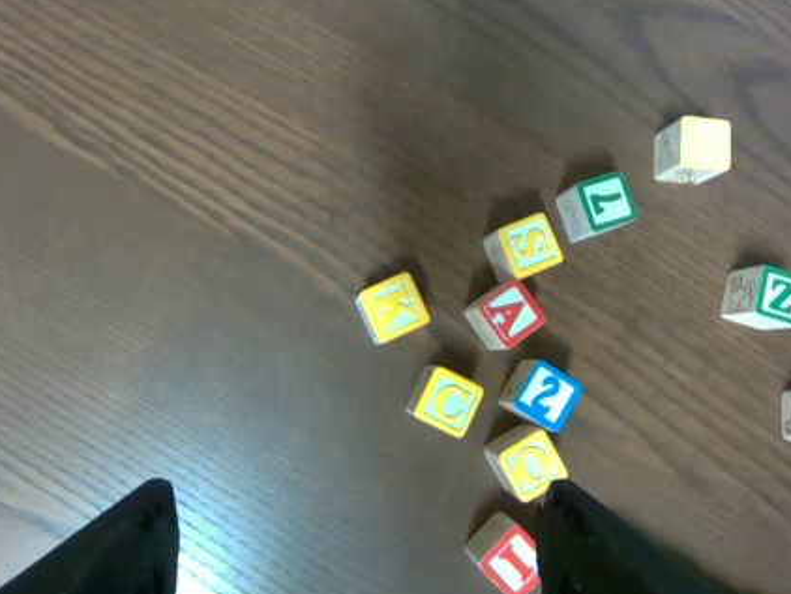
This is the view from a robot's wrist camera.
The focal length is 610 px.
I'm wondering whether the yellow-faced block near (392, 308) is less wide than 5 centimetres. yep
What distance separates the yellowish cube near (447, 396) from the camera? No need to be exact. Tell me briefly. About 33 centimetres from the camera.
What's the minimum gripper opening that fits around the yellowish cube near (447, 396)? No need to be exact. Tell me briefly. Somewhere near 3 centimetres.
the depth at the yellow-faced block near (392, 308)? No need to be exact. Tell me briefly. Approximately 33 centimetres.
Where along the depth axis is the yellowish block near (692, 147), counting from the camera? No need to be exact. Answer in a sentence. Its depth is about 35 centimetres.
